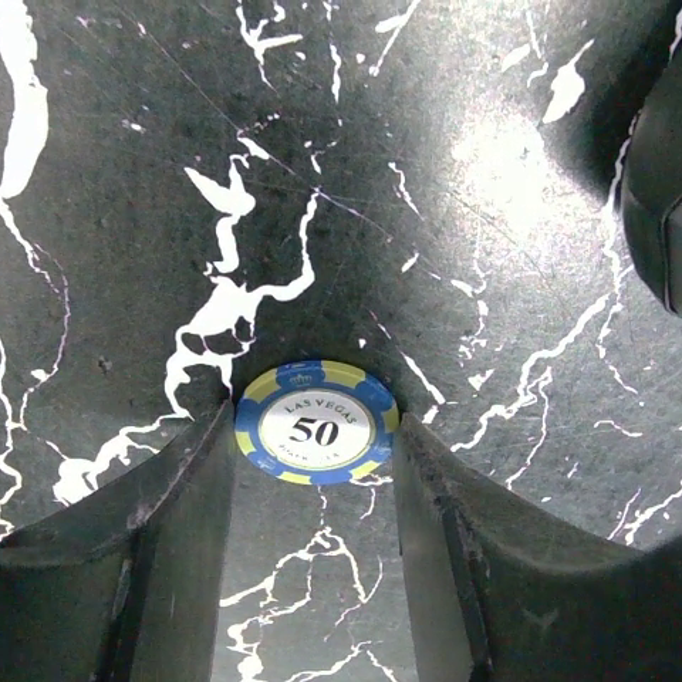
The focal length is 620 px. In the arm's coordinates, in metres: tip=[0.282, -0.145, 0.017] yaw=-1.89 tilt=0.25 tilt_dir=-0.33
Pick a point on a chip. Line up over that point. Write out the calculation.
Chip: pixel (317, 412)
Spot straight below the gripper: (311, 419)
Error right in the image ≈ 0.002 m
Error up in the image ≈ 0.006 m
Image right, in the arm's axes = (cos(yaw), sin(yaw)) = (cos(-1.89), sin(-1.89)) = (-0.314, -0.949)
Image up, in the arm's axes = (-sin(yaw), cos(yaw)) = (0.949, -0.314)
Move = error right × image right + error up × image up = 0.002 × (-0.314, -0.949) + 0.006 × (0.949, -0.314) = (0.005, -0.004) m
Goal = tip + move = (0.282, -0.145) + (0.005, -0.004) = (0.287, -0.149) m
Length of the move = √(0.005² + (-0.004)²) = 0.006 m
Lined up before moving (within 0.02 m)? 0.006 < 0.02, so yes
